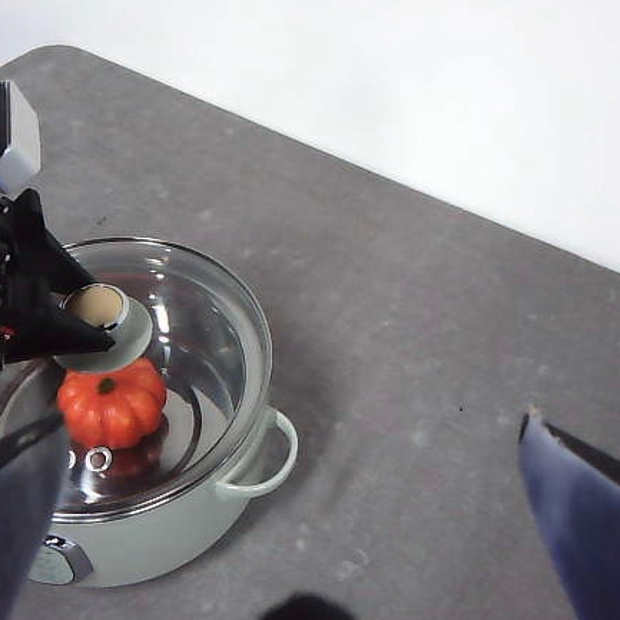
the orange pumpkin at (115,407) depth estimate: 479 mm
the pot at (172,530) forward offset from the jaw tips along the approach axis: 234 mm
left or right from the jaws to the pot at (172,530): left
vertical aim offset for the pot at (172,530), gripper frame: down by 224 mm
